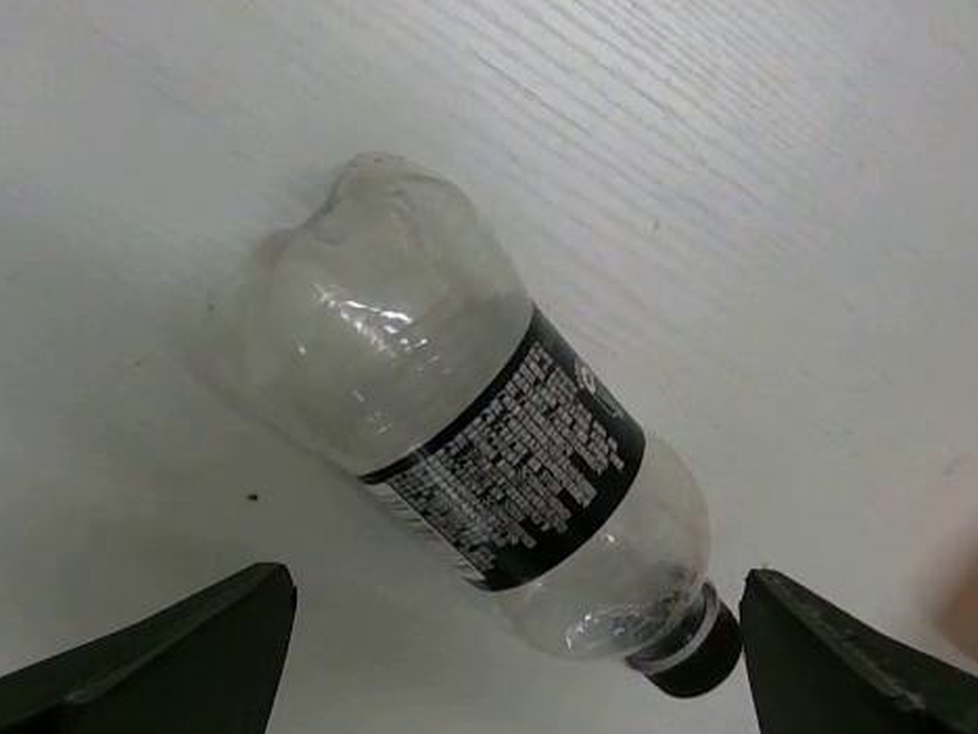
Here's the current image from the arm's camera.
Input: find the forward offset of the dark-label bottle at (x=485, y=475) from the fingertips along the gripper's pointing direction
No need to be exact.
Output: approximately 26mm
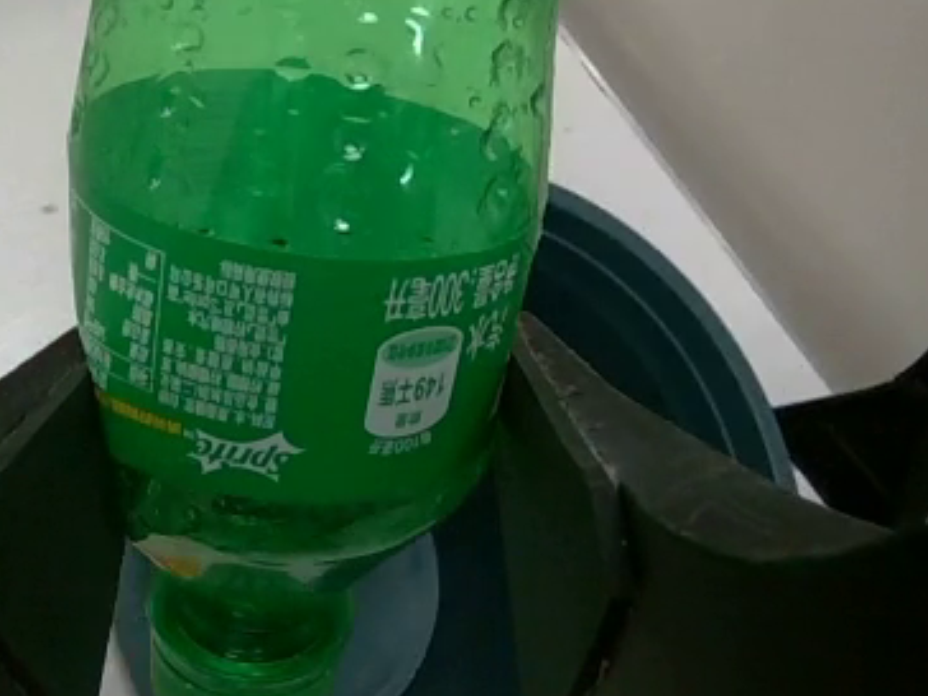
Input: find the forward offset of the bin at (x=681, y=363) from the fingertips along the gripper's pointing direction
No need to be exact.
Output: approximately 118mm
